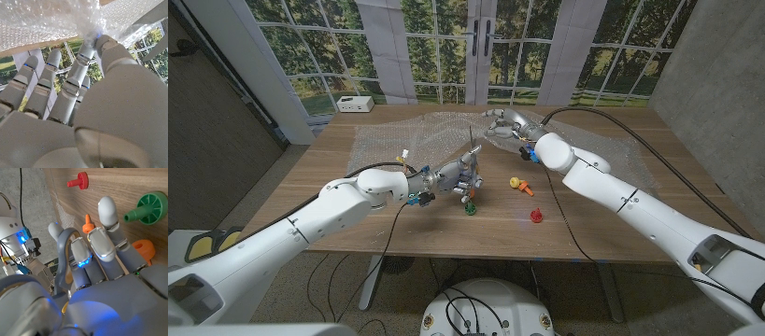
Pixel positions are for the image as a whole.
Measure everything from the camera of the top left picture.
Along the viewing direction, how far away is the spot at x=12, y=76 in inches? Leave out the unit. 18.1
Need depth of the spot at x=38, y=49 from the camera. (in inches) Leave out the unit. 20.2
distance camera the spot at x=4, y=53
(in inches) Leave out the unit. 16.7
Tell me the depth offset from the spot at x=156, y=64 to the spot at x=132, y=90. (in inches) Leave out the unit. -30.9
